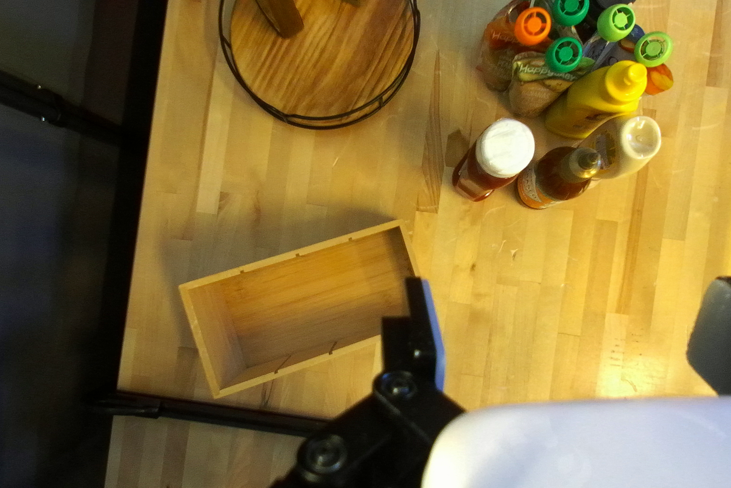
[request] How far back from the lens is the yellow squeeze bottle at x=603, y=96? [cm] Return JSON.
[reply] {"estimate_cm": 48.7}
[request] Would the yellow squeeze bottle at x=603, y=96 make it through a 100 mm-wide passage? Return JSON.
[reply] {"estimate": true}
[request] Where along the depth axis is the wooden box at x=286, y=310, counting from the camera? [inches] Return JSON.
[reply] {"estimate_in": 24.2}
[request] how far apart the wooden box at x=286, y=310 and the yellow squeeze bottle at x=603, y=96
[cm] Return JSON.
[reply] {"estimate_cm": 42.9}
